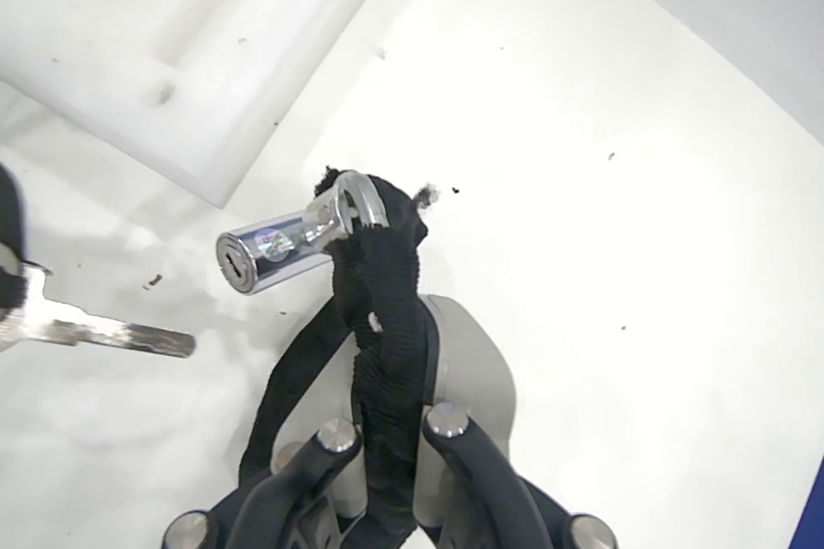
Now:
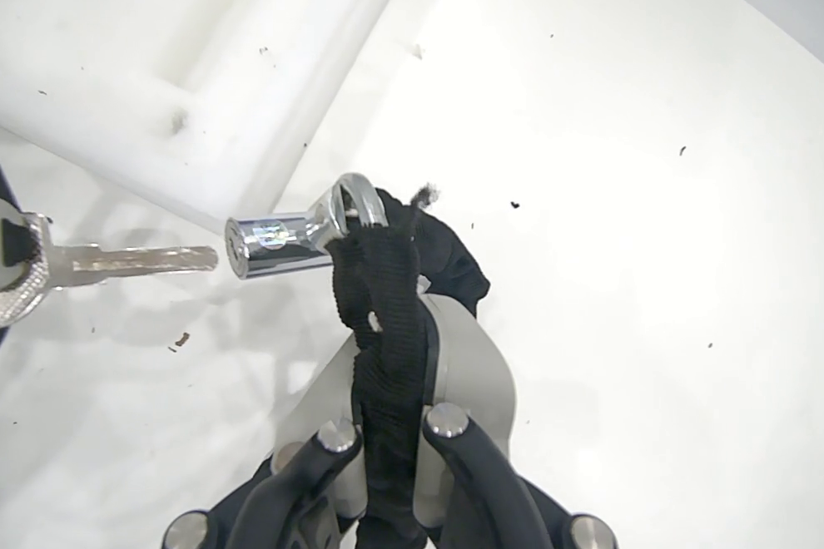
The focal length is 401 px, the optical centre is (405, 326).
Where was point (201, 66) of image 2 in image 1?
[189, 49]
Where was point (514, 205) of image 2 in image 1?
[455, 190]
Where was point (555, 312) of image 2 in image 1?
[489, 286]
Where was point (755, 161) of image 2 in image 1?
[685, 170]
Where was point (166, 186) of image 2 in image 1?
[150, 144]
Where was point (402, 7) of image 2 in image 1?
[372, 13]
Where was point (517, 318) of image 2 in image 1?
[453, 288]
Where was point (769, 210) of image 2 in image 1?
[695, 214]
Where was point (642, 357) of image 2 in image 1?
[565, 333]
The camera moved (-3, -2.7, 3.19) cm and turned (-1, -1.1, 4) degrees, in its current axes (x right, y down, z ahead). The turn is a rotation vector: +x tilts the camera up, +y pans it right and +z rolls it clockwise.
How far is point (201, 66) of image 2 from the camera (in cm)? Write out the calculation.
In image 1: (189, 49)
Lens distortion: too large to triangulate
Depth: about 18.2 cm
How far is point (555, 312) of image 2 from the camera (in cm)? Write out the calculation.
In image 1: (489, 286)
Lens distortion: small
Corrected for the turn = (489, 286) rotated by (1, 1.1, -4) degrees = (494, 273)
Disparity in x = 494 - 555 = -61 px
Pixels from centre = 494 - 405 = 89 px
Depth = (focal length * move right - pixels from centre * move ahead) / disparity = (401 * (-3) - 89 * 3.19) / (-61) = (-1203 - 283.91) / (-61) = -1486.91 / (-61) = 24.4 cm
